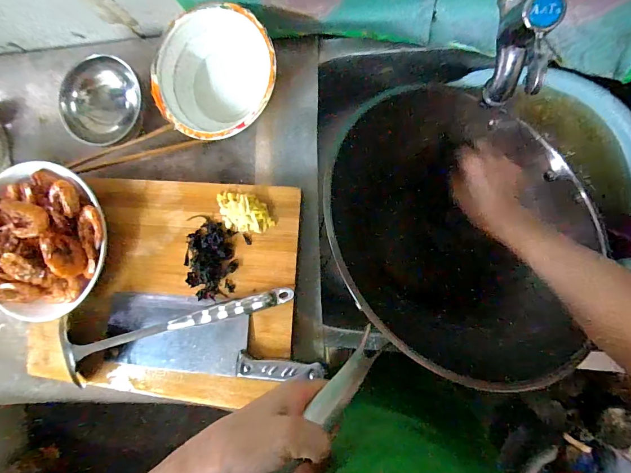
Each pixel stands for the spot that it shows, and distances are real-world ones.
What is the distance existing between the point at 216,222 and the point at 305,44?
25.1 centimetres

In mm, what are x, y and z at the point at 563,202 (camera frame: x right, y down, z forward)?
(317, -43, 445)

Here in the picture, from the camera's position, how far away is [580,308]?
0.304m

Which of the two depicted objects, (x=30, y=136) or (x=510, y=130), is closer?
(x=510, y=130)

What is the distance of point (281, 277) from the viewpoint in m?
0.428

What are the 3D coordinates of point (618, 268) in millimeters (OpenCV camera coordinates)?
(263, 28, 302)

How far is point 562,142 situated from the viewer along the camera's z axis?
0.448 meters

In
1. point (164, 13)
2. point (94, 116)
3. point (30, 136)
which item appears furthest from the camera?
point (30, 136)

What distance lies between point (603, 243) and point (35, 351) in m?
0.753

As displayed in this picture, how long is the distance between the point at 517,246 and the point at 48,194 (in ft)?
1.860

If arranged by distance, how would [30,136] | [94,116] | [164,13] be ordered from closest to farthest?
[164,13], [94,116], [30,136]

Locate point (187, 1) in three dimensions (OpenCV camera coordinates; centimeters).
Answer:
(-14.7, -26.9, 39.9)

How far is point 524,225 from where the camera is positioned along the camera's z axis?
1.251 ft

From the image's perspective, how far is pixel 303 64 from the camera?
0.445 meters

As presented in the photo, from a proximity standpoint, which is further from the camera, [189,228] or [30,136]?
[30,136]

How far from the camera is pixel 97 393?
0.463 metres

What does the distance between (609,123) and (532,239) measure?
20.7 centimetres

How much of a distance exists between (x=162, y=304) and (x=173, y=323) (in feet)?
0.141

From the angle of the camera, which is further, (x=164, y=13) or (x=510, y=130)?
(x=510, y=130)

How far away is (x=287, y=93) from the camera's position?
45.5cm

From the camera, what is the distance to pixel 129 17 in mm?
446

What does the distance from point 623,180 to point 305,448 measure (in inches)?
18.93

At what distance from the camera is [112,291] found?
1.481 feet
